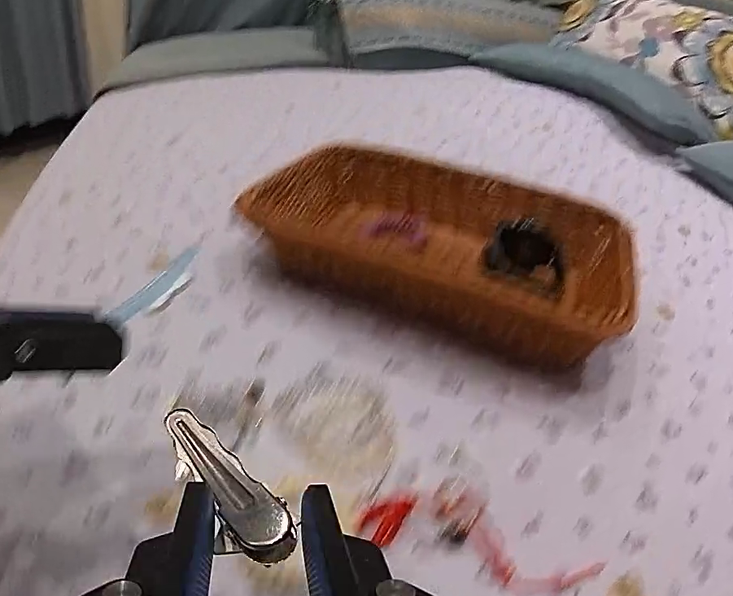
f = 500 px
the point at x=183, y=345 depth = 30cm
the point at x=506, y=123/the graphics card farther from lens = graphics card not visible
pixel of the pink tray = no pink tray in this image
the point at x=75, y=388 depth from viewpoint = 26cm
